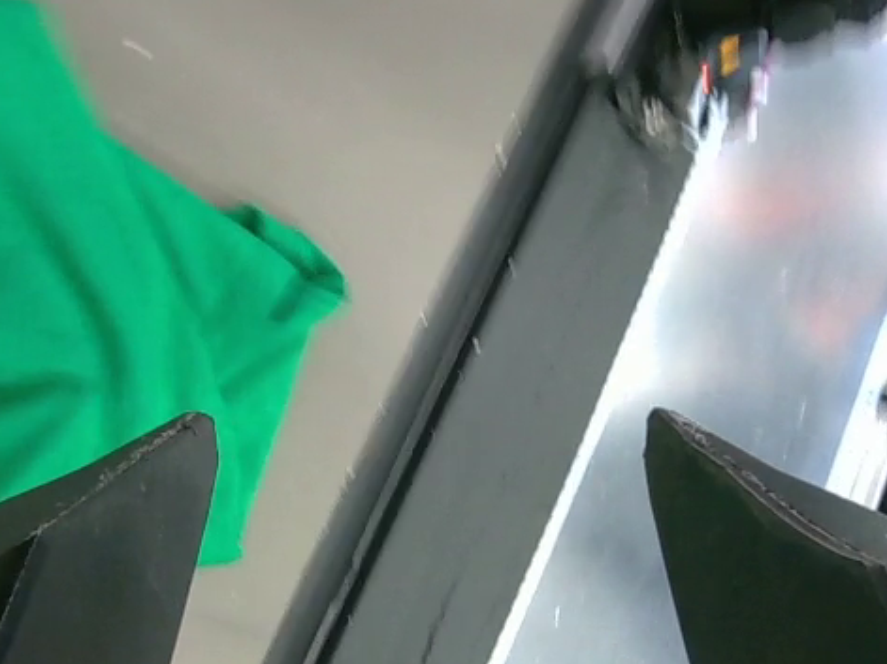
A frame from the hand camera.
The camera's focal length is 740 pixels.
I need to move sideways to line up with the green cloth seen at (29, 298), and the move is 16 cm left.
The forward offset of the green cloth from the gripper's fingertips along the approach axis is 11 cm.
